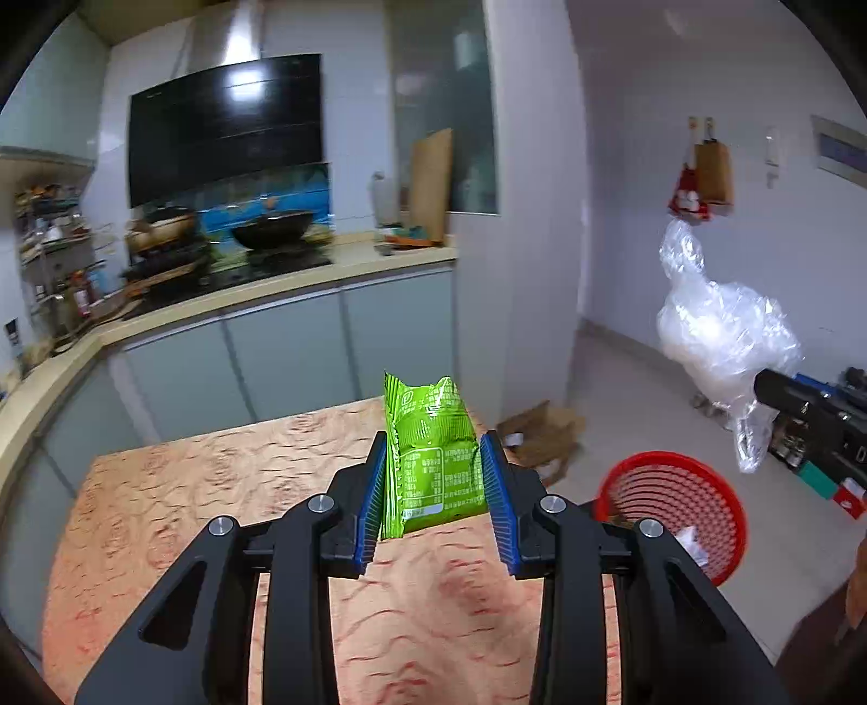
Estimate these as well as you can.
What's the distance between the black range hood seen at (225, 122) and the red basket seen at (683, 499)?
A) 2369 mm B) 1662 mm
B)
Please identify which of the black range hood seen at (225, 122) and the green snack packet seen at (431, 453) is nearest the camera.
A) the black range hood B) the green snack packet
B)
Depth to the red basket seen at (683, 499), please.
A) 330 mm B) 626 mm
A)
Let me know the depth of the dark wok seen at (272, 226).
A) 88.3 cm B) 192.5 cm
A)
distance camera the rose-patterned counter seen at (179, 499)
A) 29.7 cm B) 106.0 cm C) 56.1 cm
A)
